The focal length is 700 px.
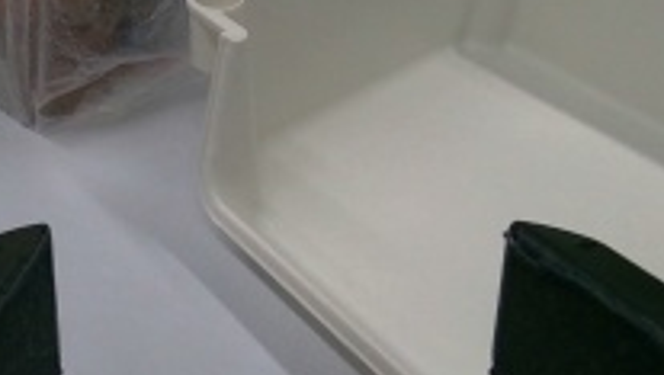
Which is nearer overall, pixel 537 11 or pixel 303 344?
pixel 303 344

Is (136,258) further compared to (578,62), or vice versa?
(578,62)

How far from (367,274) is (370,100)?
10.2 centimetres

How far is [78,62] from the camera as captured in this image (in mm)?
268

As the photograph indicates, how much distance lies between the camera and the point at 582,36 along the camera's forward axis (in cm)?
34.6

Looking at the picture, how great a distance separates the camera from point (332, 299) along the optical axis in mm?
227

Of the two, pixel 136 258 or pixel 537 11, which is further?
pixel 537 11

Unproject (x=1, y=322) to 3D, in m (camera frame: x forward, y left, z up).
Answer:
(0.071, 0.036, -0.015)

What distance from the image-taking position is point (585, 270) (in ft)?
0.294

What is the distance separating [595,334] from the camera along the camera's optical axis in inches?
3.35

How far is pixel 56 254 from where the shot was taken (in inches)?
9.74

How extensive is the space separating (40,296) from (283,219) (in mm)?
190

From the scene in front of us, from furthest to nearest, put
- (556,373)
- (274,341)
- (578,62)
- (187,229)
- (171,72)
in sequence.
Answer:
(578,62) → (171,72) → (187,229) → (274,341) → (556,373)

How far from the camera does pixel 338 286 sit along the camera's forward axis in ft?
0.833

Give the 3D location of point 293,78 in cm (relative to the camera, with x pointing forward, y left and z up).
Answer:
(29.0, 1.7, 4.5)

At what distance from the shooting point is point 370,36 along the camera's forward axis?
0.314 meters

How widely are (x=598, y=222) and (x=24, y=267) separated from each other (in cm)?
25.8

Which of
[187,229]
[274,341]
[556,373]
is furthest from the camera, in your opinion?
[187,229]

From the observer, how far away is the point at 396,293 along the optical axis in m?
0.256

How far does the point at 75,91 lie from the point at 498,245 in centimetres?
18.5

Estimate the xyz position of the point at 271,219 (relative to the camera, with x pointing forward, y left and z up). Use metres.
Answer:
(0.272, 0.024, -0.013)

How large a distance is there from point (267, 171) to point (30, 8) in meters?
0.113
